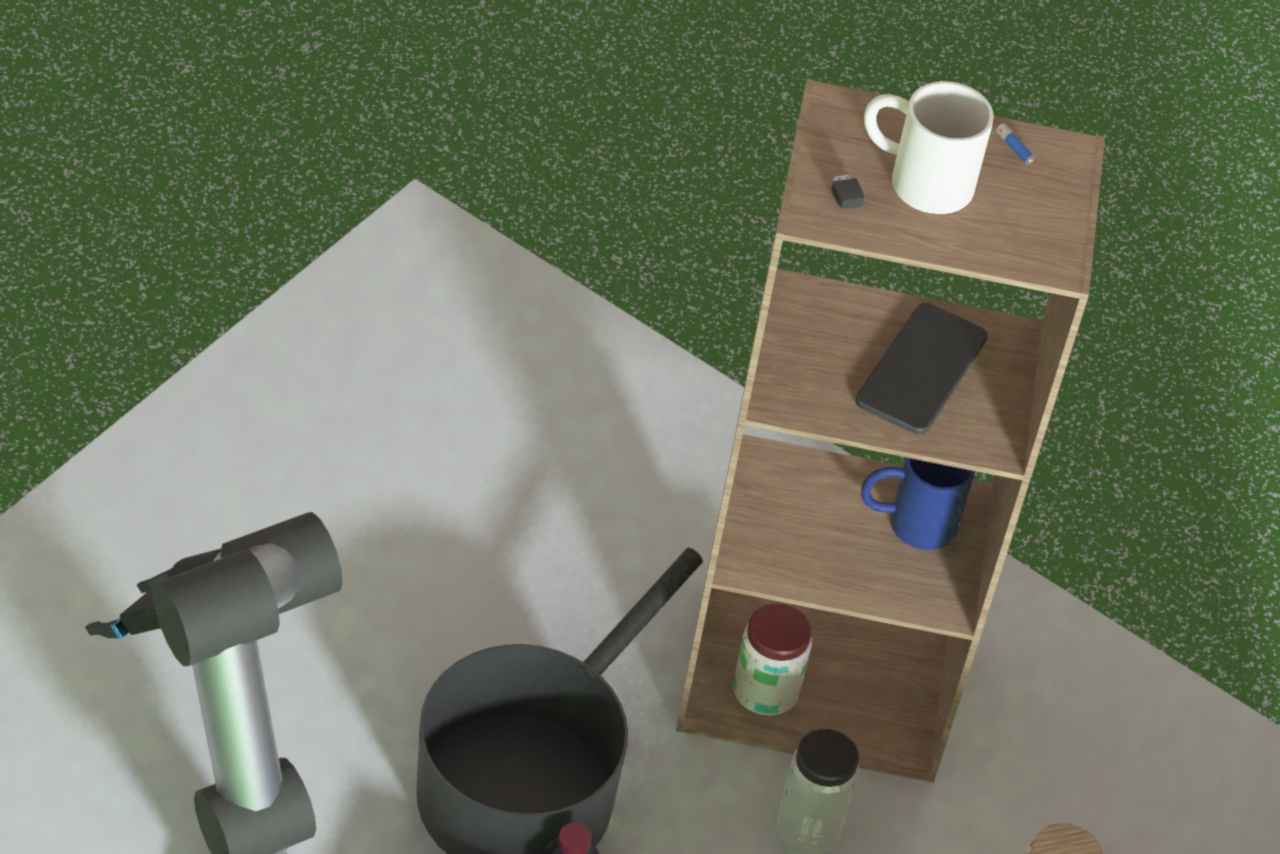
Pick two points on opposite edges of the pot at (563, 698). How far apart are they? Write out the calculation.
Physical size ≈ 17.4 cm
Opposite edges: (457, 661), (626, 721)
Size in the image = sqrt((626 - 457)^2 + (721 - 661)^2) = 179 px
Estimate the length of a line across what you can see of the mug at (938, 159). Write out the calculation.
Physical size ≈ 10.7 cm
Opposite edges: (921, 87), (951, 211)
Size in the image = sqrt((951 - 921)^2 + (211 - 87)^2) = 128 px
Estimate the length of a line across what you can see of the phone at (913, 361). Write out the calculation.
Physical size ≈ 7.2 cm
Opposite edges: (889, 346), (954, 389)
Size in the image = sqrt((954 - 889)^2 + (389 - 346)^2) = 78 px
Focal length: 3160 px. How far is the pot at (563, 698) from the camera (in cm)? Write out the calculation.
Depth = focal length * physical size / size in the image = 3160 * 17.4 / 179 = 307.2 cm
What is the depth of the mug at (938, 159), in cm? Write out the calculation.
Depth = focal length * physical size / size in the image = 3160 * 10.7 / 128 = 264.2 cm
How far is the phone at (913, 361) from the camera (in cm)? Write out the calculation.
Depth = focal length * physical size / size in the image = 3160 * 7.2 / 78 = 291.7 cm
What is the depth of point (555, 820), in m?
2.968
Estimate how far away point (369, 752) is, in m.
3.117
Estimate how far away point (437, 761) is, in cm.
311.4
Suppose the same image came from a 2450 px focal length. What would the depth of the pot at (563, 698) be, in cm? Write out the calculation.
Depth = focal length * physical size / size in the image = 2450 * 17.4 / 179 = 238.2 cm
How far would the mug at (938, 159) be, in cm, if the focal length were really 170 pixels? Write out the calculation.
Depth = focal length * physical size / size in the image = 170 * 10.7 / 128 = 14.2 cm
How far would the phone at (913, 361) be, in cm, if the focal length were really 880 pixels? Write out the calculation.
Depth = focal length * physical size / size in the image = 880 * 7.2 / 78 = 81.2 cm
